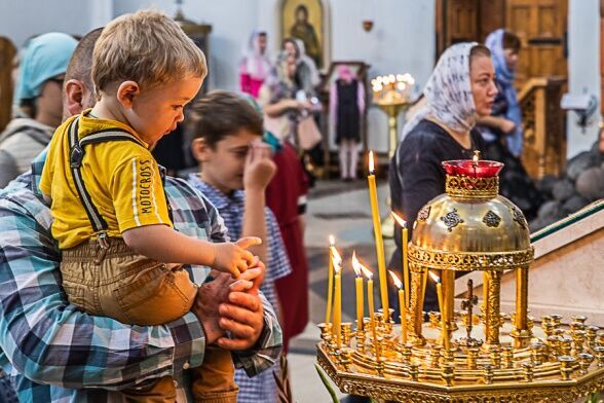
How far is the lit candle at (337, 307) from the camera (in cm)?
225.8
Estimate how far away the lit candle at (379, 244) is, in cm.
223.1
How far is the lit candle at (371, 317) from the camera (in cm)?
224.6
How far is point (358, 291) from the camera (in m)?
2.252
